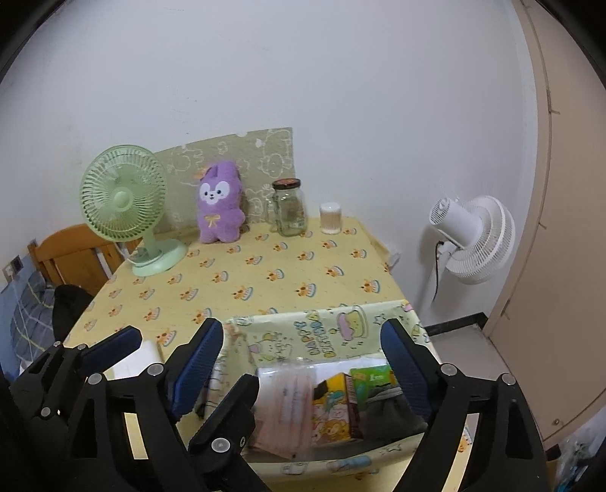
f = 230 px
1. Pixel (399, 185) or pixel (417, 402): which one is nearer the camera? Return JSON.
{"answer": "pixel (417, 402)"}
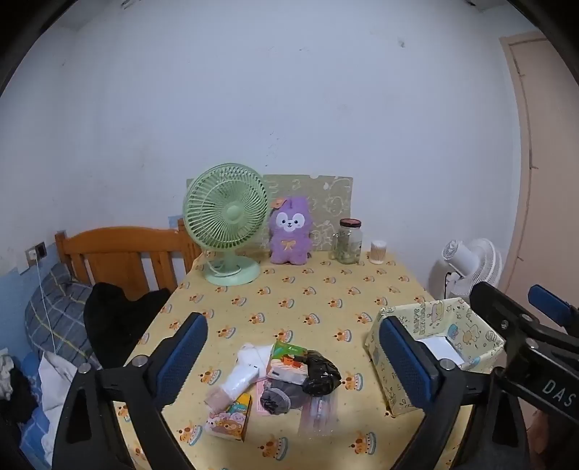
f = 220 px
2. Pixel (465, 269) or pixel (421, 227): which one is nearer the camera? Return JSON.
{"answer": "pixel (465, 269)"}
